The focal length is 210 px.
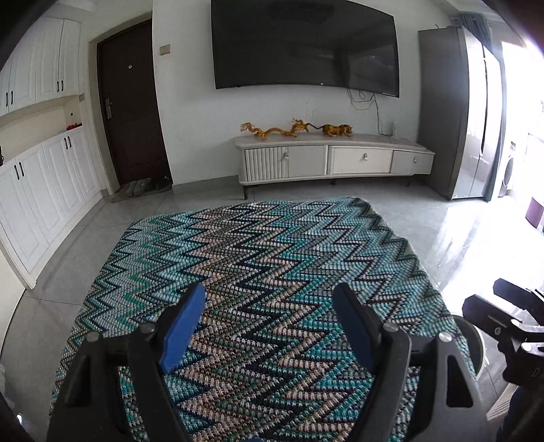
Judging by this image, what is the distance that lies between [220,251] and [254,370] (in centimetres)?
20.8

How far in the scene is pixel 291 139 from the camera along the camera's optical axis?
1339 mm

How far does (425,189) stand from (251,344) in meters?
2.156

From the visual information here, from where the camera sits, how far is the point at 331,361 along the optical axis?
0.611 ft

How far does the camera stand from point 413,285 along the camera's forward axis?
247 mm

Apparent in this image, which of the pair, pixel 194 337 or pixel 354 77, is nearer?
pixel 194 337

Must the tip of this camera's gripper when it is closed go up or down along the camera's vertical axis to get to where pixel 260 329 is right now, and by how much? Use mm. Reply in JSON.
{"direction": "down", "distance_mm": 84}

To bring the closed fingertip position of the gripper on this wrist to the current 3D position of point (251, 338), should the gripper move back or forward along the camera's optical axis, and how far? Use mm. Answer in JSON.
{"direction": "forward", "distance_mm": 87}

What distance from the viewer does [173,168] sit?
157.8 cm

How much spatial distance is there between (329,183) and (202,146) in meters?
1.079

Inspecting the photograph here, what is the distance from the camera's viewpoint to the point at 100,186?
73.22 inches

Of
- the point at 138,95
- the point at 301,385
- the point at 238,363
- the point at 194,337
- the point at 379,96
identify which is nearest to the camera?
the point at 301,385

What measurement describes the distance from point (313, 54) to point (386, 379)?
5.763 feet

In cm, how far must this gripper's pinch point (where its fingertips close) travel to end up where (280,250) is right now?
21.1

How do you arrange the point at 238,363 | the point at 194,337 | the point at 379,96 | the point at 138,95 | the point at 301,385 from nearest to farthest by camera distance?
the point at 301,385, the point at 238,363, the point at 194,337, the point at 379,96, the point at 138,95

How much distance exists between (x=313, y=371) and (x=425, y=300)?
18.8 centimetres

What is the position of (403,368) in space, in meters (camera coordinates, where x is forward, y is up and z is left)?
(0.048, -0.048, -0.046)

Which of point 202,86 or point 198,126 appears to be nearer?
point 202,86

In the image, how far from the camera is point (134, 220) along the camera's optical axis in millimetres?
1395

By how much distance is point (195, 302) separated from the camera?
0.323 feet

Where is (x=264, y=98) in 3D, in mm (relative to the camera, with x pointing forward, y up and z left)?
(1339, 968, 35)

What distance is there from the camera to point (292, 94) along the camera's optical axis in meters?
1.345

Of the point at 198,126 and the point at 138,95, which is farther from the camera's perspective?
the point at 138,95

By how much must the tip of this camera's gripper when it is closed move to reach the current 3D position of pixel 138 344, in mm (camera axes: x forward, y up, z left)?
(-71, -10, 50)

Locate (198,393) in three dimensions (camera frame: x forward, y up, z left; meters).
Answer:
(0.159, -0.173, 0.074)

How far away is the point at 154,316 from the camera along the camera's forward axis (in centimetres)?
23.9

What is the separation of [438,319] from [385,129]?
1955 millimetres
